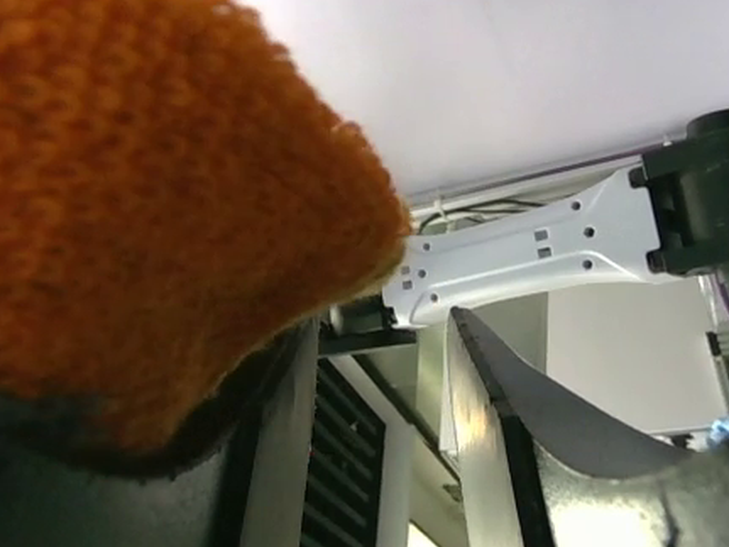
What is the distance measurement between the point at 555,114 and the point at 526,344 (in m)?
0.332

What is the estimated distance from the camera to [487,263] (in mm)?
415

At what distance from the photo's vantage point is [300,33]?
0.649 m

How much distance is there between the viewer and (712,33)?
607mm

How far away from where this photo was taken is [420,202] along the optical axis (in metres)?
0.824

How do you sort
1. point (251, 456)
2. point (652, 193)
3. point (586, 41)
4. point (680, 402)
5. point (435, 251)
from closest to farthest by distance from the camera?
point (251, 456) → point (652, 193) → point (435, 251) → point (586, 41) → point (680, 402)

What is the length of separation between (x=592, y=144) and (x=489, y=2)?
0.731 feet

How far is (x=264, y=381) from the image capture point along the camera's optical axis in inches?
3.88

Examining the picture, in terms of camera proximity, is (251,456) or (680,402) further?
(680,402)

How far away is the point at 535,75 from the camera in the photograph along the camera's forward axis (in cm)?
66.6

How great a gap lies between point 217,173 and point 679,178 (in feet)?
1.061

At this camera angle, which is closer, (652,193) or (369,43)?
(652,193)

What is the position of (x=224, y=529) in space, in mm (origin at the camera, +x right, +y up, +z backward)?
(-14, -26, -69)

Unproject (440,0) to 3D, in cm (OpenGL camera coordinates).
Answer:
(7.2, 25.7, -60.6)

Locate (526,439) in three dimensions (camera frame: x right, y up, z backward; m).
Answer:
(0.018, -0.019, -0.075)

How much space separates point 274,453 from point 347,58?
62.4cm

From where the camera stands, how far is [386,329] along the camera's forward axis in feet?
1.564

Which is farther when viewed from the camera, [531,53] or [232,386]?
[531,53]

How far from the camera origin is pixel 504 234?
16.06 inches

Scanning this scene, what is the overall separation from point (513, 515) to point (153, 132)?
0.056 meters

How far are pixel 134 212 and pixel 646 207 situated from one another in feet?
1.095

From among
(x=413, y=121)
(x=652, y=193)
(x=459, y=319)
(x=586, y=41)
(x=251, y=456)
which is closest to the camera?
(x=251, y=456)

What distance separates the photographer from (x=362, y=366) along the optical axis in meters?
4.193
